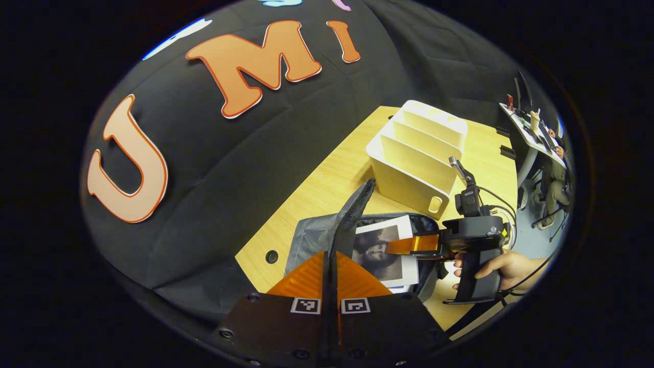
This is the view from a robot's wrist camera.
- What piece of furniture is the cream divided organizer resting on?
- The wooden table
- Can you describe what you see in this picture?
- Two hand-held grippers, one of them gripped by a person's hand, are working around a dark bag and a printed picture on a wooden table with a cream divided organizer, in front of a black cloth with large letters.
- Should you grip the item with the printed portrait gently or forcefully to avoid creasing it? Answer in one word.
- Gently
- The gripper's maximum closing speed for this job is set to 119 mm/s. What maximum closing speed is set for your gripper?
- 119 mm/s
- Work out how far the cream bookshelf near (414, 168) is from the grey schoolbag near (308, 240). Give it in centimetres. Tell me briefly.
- Looks like 38.6 centimetres.
